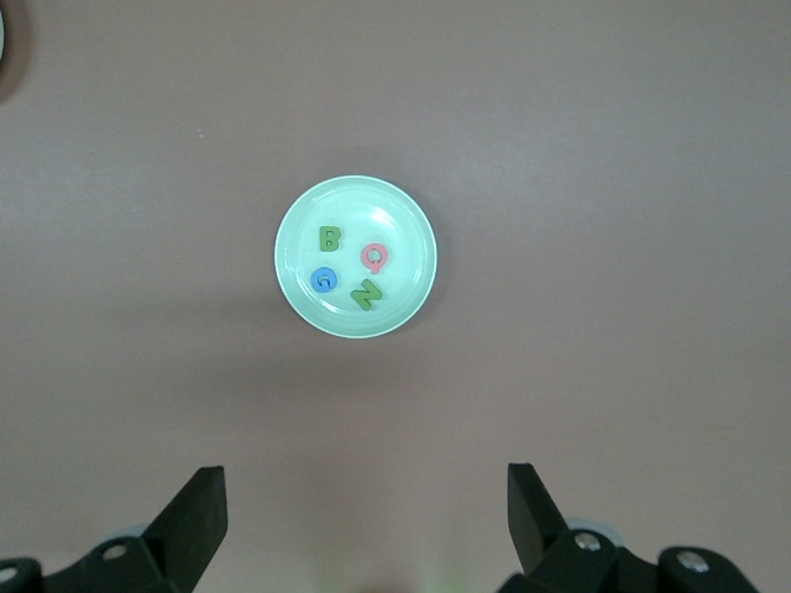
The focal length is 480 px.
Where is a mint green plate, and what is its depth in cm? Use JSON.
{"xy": [355, 243], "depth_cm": 60.2}
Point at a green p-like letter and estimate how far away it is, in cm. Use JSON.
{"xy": [328, 234], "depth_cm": 59.9}
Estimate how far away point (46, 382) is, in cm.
64.4
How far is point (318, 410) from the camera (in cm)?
63.9
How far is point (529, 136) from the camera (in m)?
0.578
